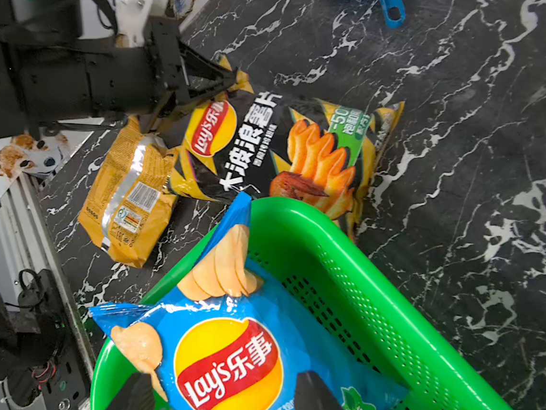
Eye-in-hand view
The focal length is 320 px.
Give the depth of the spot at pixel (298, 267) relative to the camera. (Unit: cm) 34.2 centimeters
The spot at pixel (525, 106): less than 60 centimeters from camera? yes
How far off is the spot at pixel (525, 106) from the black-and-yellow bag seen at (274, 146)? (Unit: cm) 23.2 centimeters
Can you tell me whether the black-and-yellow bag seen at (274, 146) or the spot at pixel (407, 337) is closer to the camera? the spot at pixel (407, 337)
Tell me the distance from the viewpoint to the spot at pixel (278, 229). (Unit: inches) 11.6 inches
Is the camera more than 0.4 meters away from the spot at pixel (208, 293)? no
